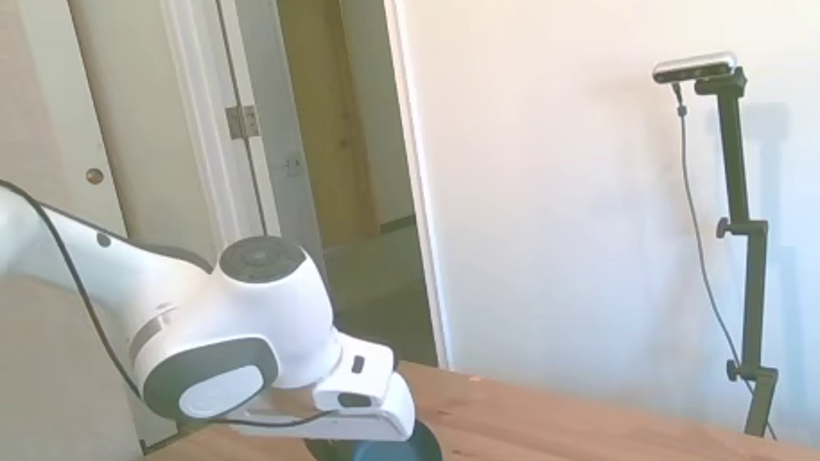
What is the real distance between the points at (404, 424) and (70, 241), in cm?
34.6
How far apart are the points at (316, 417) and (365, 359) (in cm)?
9.0
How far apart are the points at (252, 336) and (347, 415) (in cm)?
17.3
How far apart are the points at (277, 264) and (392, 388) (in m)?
0.191
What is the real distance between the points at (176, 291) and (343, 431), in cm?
23.1
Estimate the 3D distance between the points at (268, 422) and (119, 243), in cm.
24.2
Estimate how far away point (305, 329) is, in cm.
61.7
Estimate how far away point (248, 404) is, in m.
0.725
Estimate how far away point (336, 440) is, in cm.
76.8
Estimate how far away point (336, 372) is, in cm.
67.5
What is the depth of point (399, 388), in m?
0.716
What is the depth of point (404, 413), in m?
0.716
